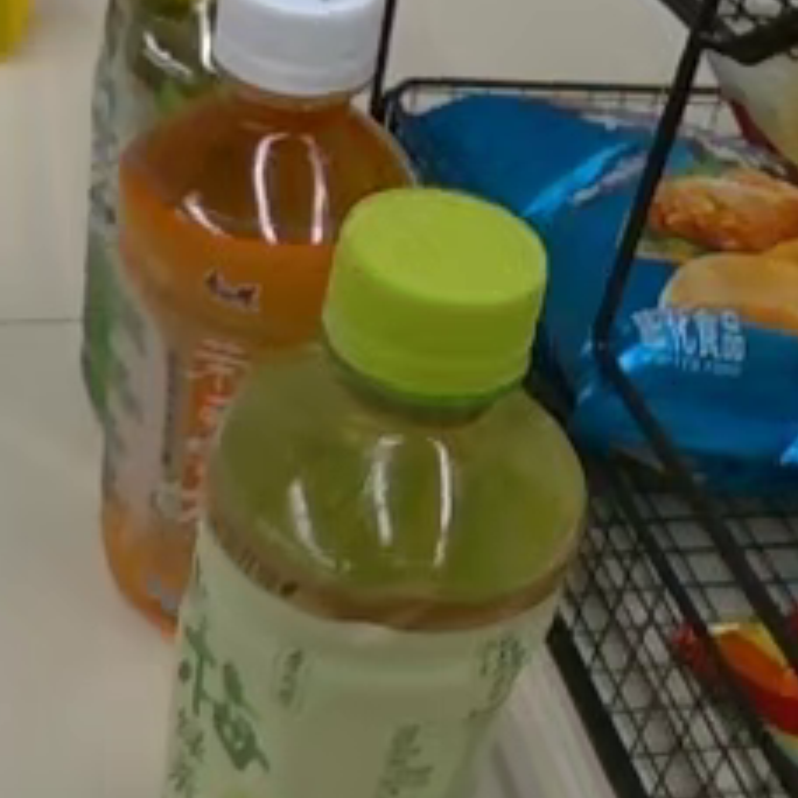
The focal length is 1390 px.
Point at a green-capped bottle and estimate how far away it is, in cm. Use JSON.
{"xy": [393, 502], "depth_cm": 20.1}
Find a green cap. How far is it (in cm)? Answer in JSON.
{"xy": [435, 274], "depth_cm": 19.1}
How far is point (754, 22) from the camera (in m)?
0.268
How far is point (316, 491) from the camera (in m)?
0.203
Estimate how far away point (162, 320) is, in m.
0.273
